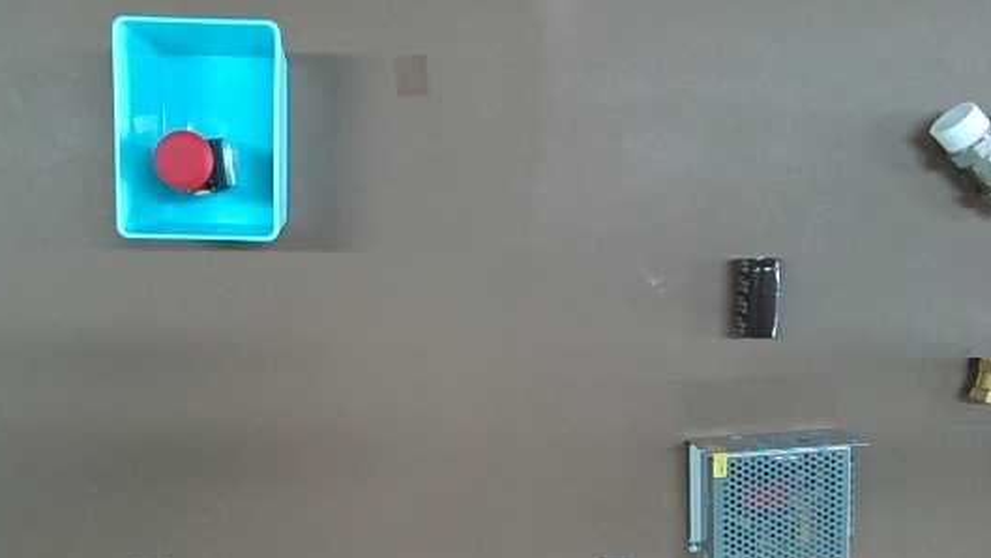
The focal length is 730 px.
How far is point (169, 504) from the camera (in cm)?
57.9
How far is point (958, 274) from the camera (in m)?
0.58
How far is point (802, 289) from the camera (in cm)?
57.5
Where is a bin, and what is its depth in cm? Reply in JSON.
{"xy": [250, 57], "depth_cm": 53.8}
